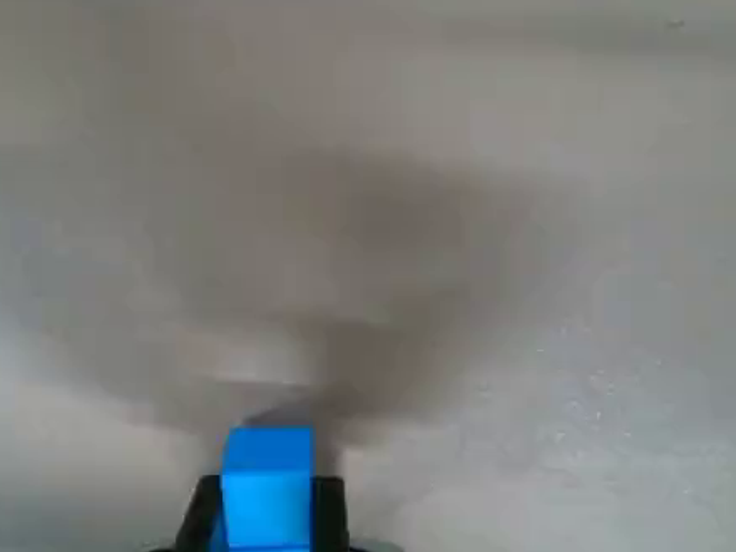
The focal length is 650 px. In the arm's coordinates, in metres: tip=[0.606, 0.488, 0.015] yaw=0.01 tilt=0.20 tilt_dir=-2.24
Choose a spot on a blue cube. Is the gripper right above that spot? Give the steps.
Blue cube: pixel (268, 500)
Spot straight below the gripper: (276, 504)
Gap right in the picture ≈ 0.002 m
Gap up in the picture ≈ 0.012 m
Picture right, in the arm's axes = (cos(yaw), sin(yaw)) = (cos(0.01), sin(0.01)) = (1.000, 0.010)
Picture up, in the arm's axes = (-sin(yaw), cos(yaw)) = (-0.010, 1.000)
Move = gap right * picture right + gap up * picture up = 0.002 * (1.000, 0.010) + 0.012 * (-0.010, 1.000) = (0.002, 0.012) m
Goal = tip + move = (0.606, 0.488) + (0.002, 0.012) = (0.608, 0.500) m
Distance to move = sqrt(0.002^2 + 0.012^2) = 0.012 m
Lined up (within 0.02 m)? 0.012 < 0.02, so yes
